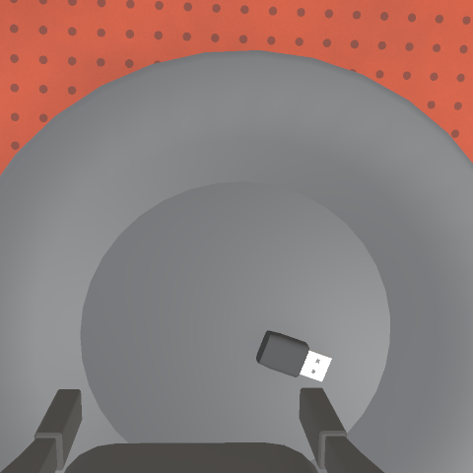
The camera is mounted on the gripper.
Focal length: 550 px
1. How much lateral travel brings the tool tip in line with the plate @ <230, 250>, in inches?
0.7in to the right
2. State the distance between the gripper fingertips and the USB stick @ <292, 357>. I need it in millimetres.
104mm
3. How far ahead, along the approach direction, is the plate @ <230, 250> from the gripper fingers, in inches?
3.9in
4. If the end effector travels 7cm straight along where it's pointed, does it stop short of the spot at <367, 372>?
yes
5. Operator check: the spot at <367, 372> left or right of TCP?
right
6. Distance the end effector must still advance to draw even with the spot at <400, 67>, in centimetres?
11.0cm
